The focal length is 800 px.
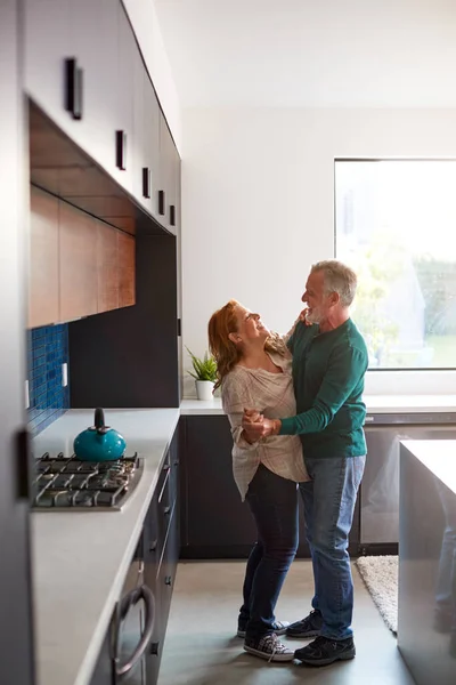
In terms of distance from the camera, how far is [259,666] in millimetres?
3184

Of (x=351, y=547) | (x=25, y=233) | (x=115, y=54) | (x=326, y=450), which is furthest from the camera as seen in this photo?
(x=351, y=547)

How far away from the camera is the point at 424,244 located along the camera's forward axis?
5145mm

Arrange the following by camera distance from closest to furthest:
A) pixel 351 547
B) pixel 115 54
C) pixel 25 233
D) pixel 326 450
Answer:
pixel 25 233
pixel 115 54
pixel 326 450
pixel 351 547

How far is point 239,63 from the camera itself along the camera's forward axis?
391 centimetres

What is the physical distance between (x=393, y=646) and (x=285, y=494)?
2.91ft

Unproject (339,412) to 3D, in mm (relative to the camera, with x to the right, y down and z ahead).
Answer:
(429, 271, 3086)

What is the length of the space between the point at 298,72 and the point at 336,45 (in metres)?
0.52

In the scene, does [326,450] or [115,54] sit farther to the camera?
[326,450]

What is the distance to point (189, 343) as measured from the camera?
4973mm

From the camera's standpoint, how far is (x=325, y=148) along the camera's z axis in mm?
4957

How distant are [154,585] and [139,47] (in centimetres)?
182

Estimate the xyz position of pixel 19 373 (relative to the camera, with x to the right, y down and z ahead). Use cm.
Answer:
(-27, 4, 105)

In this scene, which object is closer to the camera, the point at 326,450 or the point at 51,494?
the point at 51,494

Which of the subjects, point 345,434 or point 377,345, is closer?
point 345,434

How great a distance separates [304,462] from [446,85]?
2432mm

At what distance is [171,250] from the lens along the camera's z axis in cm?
436

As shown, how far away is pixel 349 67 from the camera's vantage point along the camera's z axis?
400cm

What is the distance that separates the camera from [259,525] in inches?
123

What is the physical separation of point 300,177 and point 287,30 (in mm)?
1627

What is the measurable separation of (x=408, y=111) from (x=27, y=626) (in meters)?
4.51

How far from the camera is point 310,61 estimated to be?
12.7 ft

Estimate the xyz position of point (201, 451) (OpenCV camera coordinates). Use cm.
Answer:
(-15, 60, 438)
